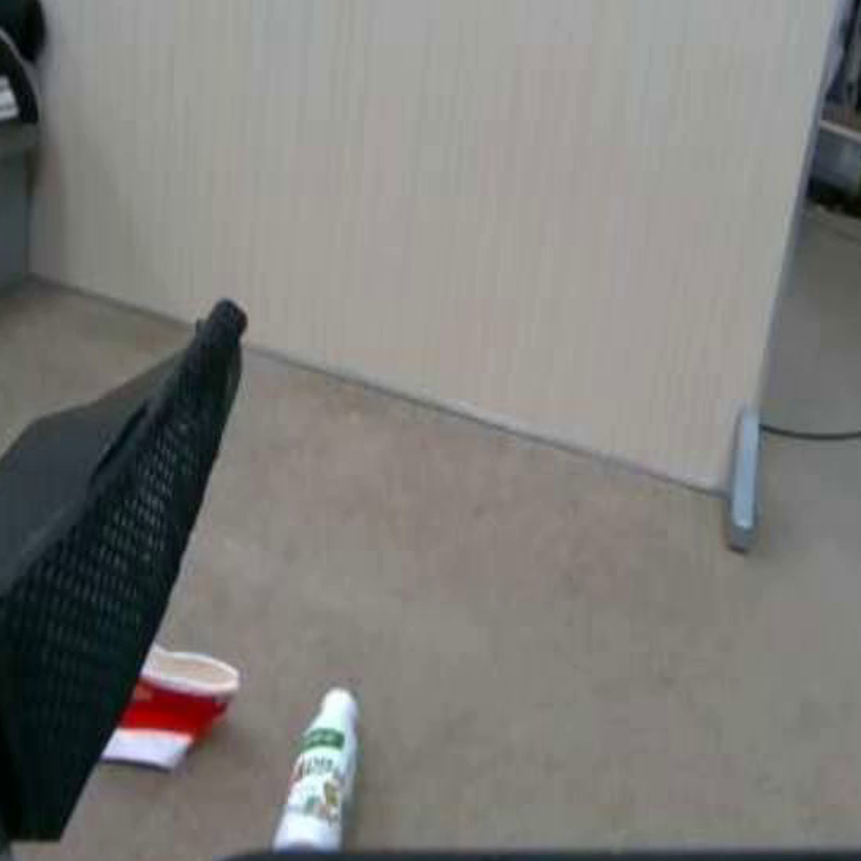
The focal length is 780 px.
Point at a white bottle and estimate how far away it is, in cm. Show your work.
Position in the image: (318, 801)
Endpoints: (294, 766), (353, 778)
Size in pixels = sqrt((353 - 294)**2 + (778 - 766)**2) = 60 px
Real size ~ 4.6 cm
Depth = focal length * real size / size in pixels = 780 * 4.6 / 60 = 59.8 cm
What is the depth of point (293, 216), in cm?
122.3
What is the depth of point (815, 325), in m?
2.080
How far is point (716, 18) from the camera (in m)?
1.076
